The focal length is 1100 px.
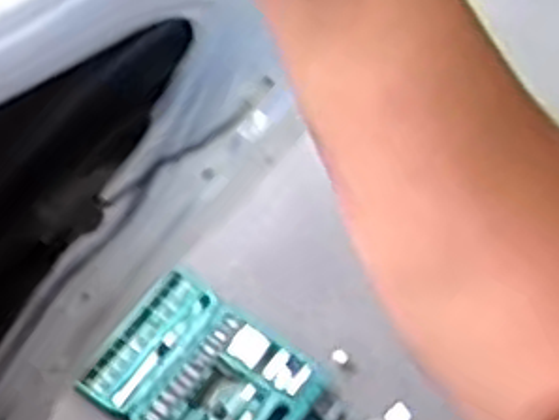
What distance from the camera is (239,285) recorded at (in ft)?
5.299

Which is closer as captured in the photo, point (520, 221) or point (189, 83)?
point (520, 221)

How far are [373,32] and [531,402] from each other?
15.3cm

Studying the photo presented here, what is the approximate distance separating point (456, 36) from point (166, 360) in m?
1.242

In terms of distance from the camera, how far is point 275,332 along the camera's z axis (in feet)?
5.305

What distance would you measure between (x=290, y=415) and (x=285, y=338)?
121 mm

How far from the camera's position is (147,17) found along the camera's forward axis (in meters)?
0.558

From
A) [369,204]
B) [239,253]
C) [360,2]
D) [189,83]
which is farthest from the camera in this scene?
[239,253]

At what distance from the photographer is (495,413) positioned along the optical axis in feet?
1.409

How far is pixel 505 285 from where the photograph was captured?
1.329 ft

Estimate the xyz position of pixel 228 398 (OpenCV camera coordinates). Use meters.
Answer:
(-0.071, 0.264, 1.541)

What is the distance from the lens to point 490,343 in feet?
1.369

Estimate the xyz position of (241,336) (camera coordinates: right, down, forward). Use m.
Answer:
(-0.055, 0.183, 1.601)

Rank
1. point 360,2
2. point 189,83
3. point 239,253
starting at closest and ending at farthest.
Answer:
point 360,2
point 189,83
point 239,253

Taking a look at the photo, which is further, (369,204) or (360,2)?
(369,204)

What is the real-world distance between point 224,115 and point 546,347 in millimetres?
304

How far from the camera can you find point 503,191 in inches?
15.51

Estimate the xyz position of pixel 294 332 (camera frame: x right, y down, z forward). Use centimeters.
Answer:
(2.1, 17.7, 160.5)

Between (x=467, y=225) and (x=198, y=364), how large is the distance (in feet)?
3.988

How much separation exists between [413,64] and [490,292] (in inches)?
3.50

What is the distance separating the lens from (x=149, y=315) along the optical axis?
160.8 centimetres

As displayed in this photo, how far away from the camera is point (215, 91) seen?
0.644 metres
